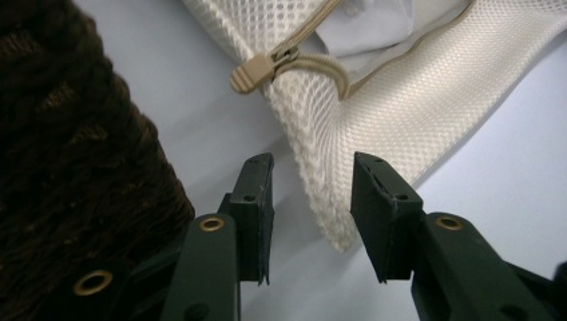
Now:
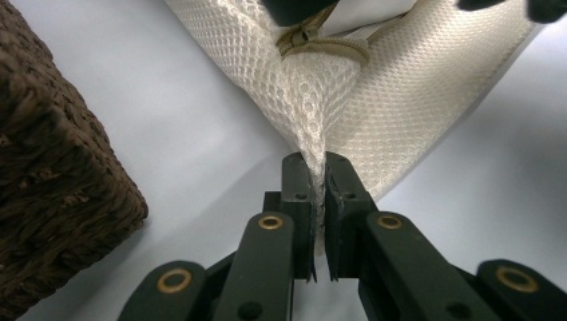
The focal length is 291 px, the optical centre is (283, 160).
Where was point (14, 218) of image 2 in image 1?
[113, 217]
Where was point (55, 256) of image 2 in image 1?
[129, 248]
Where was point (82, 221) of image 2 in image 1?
[152, 221]
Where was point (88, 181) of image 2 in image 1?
[164, 189]
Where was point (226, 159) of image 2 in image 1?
hidden
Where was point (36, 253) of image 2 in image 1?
[119, 245]
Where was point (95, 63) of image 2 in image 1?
[143, 82]
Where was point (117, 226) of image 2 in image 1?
[173, 226]
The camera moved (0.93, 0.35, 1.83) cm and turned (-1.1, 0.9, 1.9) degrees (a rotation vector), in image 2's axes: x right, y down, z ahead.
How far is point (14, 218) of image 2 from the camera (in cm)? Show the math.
Match in image 1: (113, 217)
Lens distortion: small
Corrected for the turn = (113, 217) rotated by (1.1, -0.9, -1.9) degrees = (109, 217)
Shift in x = 109 − 14 = 95 px
Pixels from centre = 109 − 283 = -174 px
Depth = (focal length × move right − pixels from centre × move ahead) / shift = (291 × 0.93 − (-174) × 1.83) / 95 = (270.63 − (-318.42)) / 95 = 589.05 / 95 = 6.2 cm
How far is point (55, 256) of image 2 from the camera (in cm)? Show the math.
Match in image 1: (129, 248)
Lens distortion: small
Corrected for the turn = (129, 248) rotated by (1.1, -0.9, -1.9) degrees = (127, 248)
Shift in x = 127 − 55 = 72 px
Pixels from centre = 127 − 283 = -156 px
Depth = (focal length × move right − pixels from centre × move ahead) / shift = (291 × 0.93 − (-156) × 1.83) / 72 = (270.63 − (-285.48)) / 72 = 556.11 / 72 = 7.7 cm
